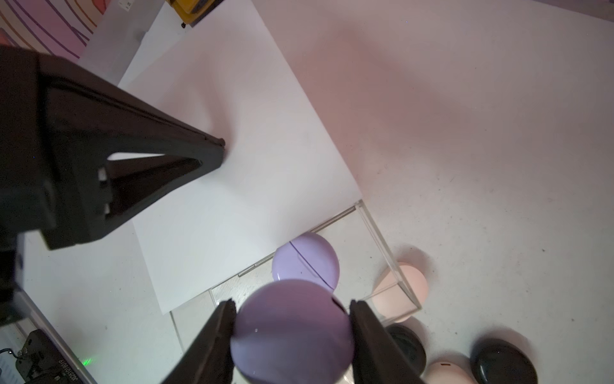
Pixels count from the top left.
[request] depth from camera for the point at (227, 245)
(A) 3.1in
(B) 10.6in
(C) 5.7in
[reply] C
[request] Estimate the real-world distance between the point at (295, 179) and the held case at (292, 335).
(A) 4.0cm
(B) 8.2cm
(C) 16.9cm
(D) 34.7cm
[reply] B
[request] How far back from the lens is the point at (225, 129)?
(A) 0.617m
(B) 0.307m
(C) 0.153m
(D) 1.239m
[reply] C
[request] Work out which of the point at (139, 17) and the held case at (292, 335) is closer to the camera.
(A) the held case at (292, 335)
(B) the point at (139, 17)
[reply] A
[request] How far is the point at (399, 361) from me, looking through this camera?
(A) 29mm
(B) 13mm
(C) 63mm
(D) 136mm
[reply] C
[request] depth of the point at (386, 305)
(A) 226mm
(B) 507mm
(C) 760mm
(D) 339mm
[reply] A
